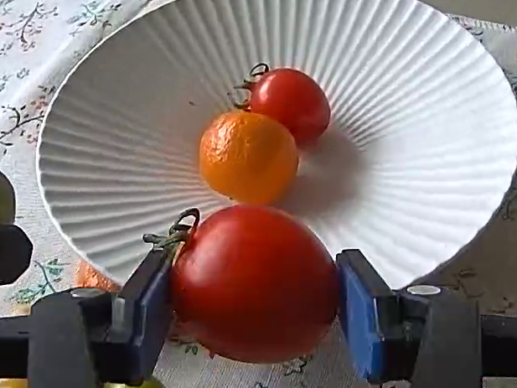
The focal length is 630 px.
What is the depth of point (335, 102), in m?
0.31
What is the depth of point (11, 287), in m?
0.26
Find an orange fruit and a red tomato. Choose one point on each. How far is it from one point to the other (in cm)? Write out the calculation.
Orange fruit: at (247, 152), depth ≈ 25.0 cm
Red tomato: at (256, 292), depth ≈ 12.1 cm
Difference in the image plane ≈ 2.1 cm
Depth difference = 25.0 − 12.1 = 12.9 cm
Total distance = √(difference in the image plane² + depth difference²) = √(2.1² + 12.9²) = 13.1 cm
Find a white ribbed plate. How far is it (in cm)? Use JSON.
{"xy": [410, 172], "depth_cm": 26.2}
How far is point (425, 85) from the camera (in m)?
0.29
